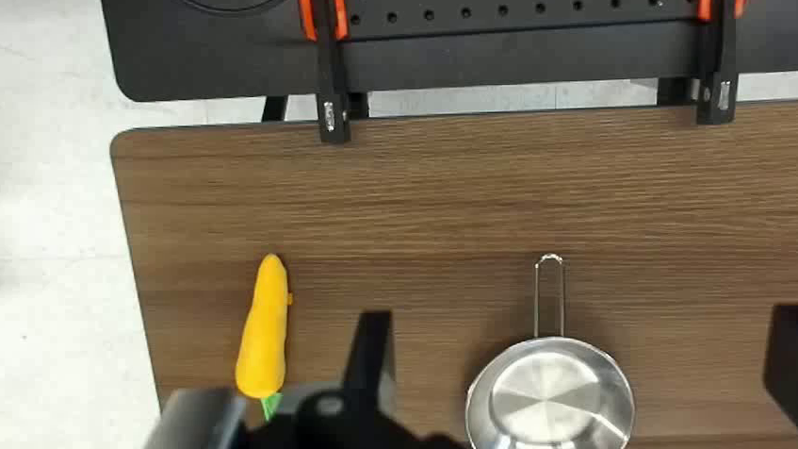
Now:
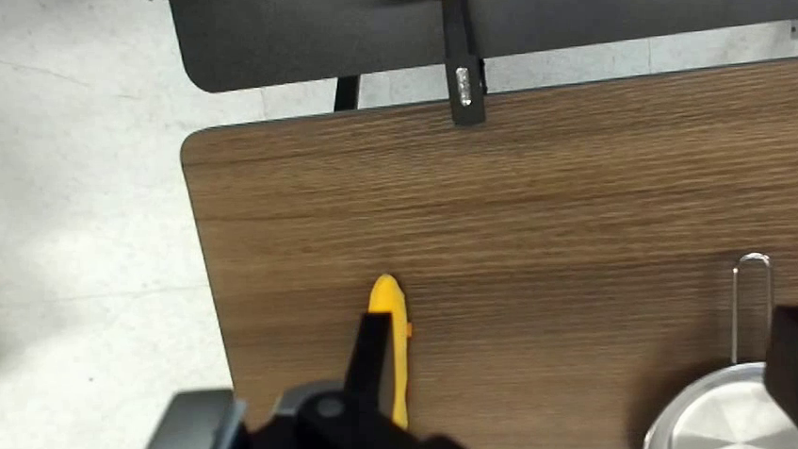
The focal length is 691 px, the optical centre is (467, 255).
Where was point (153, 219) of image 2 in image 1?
[92, 190]
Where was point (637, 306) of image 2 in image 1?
[471, 289]
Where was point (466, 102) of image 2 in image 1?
[331, 128]
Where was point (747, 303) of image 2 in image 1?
[547, 292]
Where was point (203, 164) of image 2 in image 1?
[129, 157]
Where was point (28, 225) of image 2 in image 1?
out of view
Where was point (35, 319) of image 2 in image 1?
out of view
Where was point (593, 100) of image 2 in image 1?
[436, 130]
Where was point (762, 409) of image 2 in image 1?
[563, 375]
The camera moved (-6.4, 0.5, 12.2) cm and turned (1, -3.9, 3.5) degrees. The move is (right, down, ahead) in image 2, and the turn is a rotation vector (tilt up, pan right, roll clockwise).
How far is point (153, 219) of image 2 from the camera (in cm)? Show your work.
Match in image 1: (92, 190)
Lens distortion: small
Without the rotation = (92, 190) rotated by (-1, 3.9, -3.5) degrees = (148, 225)
Parallax in y = 225 - 219 = 6 px, too small to triangulate
Depth by eye ≈ 116.2 cm
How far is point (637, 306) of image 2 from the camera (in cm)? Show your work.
Match in image 1: (471, 289)
Lens distortion: small
Without the rotation = (471, 289) rotated by (-1, 3.9, -3.5) degrees = (521, 299)
Parallax in x = 521 - 637 = -116 px
Pixels from centre = 521 - 467 = 54 px
Depth = (focal length · move right - pixels from centre · move ahead) / parallax = (691 · (-6.4) - 54 · 12.2) / (-116) = (-4422.4 - 658.8) / (-116) = -5081.2 / (-116) = 43.8 cm
